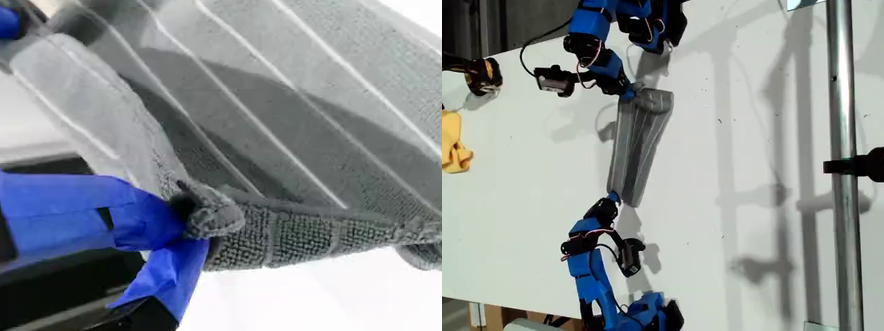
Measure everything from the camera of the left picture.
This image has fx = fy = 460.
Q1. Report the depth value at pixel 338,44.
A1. Approximately 21.6 cm.

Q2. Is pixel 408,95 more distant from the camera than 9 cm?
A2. yes

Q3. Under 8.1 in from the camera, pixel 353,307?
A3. no

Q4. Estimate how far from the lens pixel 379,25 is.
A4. Approximately 20.4 cm.

